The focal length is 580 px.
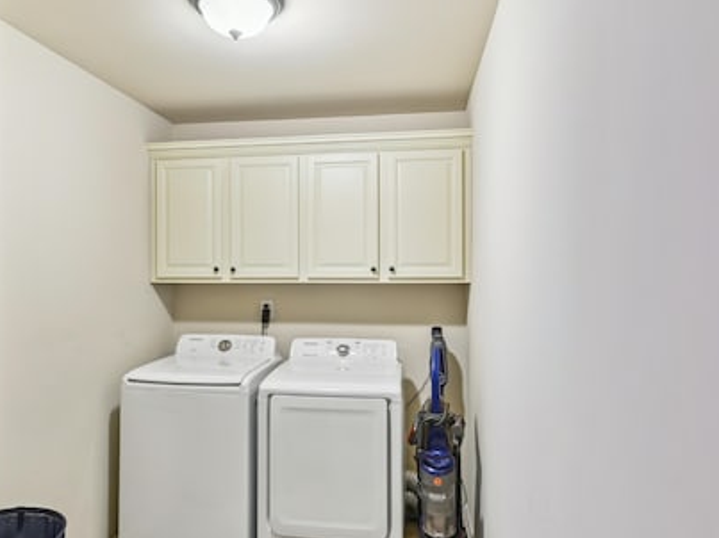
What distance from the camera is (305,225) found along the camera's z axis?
3.28 m

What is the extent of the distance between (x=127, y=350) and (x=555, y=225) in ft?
8.33

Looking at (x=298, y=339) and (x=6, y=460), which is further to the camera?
(x=298, y=339)

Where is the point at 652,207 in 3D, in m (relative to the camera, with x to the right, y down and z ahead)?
(0.36, -0.08, 0.74)

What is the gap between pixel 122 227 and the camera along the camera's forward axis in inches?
120

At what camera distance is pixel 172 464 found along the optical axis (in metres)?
2.73

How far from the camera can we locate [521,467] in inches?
64.6

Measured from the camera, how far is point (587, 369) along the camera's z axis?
1011 mm

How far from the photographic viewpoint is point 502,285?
2.01 m

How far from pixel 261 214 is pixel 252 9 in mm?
1457

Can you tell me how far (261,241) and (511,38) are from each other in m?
1.92

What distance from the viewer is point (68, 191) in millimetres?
2566

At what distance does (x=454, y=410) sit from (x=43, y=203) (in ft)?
8.28

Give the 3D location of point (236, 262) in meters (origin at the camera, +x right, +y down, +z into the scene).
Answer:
(-0.73, -0.04, 3.33)

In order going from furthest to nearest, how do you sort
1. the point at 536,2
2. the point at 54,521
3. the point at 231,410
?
the point at 231,410, the point at 54,521, the point at 536,2

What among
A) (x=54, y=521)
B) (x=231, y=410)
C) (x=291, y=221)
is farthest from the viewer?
(x=291, y=221)

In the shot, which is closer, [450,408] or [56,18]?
[56,18]

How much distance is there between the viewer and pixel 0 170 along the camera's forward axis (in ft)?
7.07

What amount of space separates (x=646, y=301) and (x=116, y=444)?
2.88 m

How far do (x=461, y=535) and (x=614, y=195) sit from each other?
8.13 feet

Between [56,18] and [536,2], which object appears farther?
[56,18]

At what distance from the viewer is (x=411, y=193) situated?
321 cm

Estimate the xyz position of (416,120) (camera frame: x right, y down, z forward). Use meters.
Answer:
(0.34, -0.92, 3.56)
